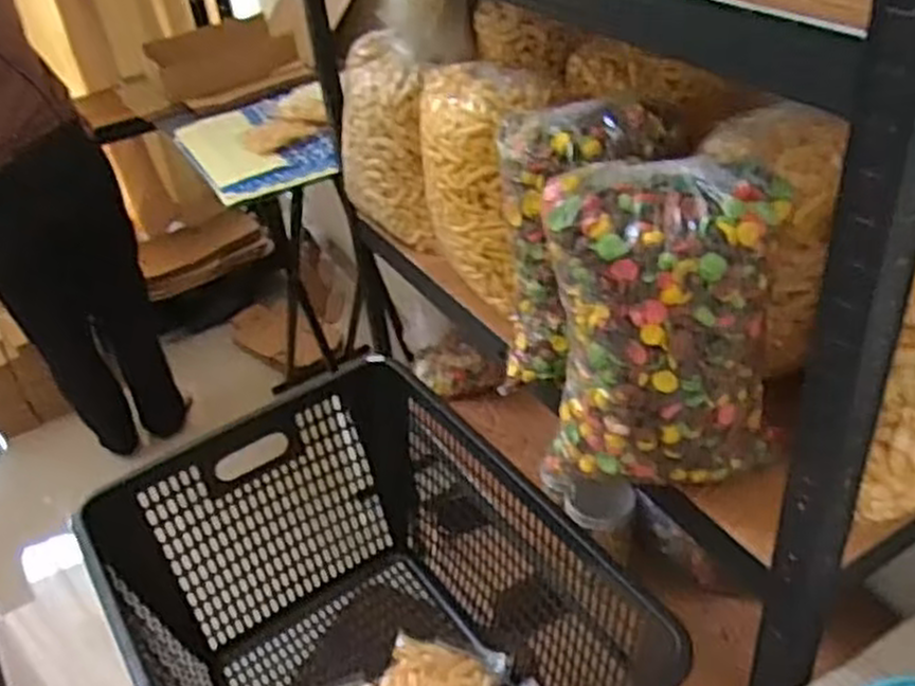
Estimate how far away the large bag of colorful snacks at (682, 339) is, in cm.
72.0
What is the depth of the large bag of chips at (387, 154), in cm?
113.5
